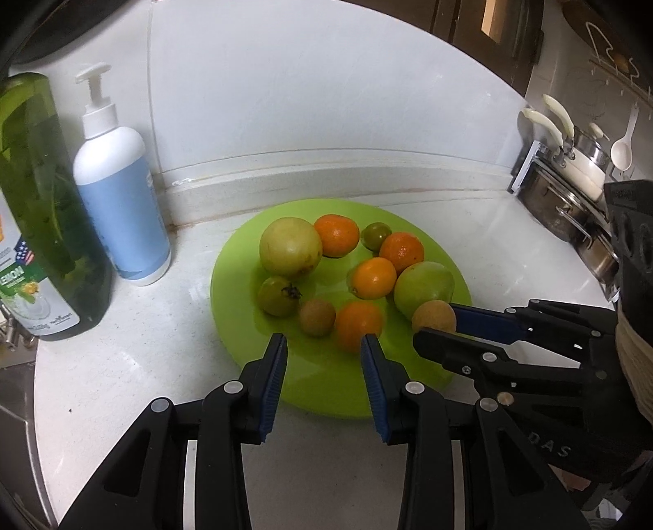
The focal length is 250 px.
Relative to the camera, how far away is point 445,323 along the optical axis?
133 millimetres

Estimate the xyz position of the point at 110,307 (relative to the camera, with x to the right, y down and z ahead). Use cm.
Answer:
(-19.3, 3.6, 16.1)

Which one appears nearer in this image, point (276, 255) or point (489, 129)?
point (276, 255)

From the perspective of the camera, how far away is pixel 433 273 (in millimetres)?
170

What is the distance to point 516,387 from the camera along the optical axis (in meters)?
0.069

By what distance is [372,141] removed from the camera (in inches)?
11.63

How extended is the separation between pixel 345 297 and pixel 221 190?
0.555 ft

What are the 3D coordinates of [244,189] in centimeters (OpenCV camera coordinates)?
(-8.9, -8.3, 25.5)

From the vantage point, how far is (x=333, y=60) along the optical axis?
0.197 metres

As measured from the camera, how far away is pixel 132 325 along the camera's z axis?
0.515 feet

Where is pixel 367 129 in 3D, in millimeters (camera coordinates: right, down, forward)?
(52, -170, 280)

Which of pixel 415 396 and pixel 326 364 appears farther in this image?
pixel 326 364

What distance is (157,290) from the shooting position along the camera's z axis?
185 millimetres

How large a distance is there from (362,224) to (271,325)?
14.7 centimetres

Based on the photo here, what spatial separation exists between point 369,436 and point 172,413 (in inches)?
4.86

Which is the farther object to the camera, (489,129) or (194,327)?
(489,129)

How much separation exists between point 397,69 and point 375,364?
31.2cm

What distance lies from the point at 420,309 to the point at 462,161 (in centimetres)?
38.4

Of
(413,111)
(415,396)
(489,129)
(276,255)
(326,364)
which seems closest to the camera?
(415,396)

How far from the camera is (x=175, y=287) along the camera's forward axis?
19.1 centimetres

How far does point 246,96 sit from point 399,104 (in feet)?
0.618

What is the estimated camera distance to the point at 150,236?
16.3 cm

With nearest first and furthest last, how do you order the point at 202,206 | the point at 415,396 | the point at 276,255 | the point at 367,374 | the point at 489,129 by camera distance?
the point at 415,396
the point at 367,374
the point at 276,255
the point at 202,206
the point at 489,129
